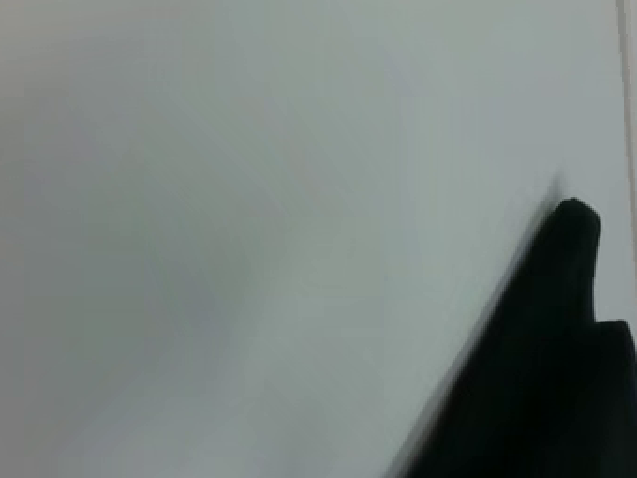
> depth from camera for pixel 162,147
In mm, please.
157 mm
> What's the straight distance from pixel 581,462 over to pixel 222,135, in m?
0.136 m
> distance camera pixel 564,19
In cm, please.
30.0 cm
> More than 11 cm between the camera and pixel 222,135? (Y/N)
Y
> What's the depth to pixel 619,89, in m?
0.345 m
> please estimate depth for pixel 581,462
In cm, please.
26.3 cm
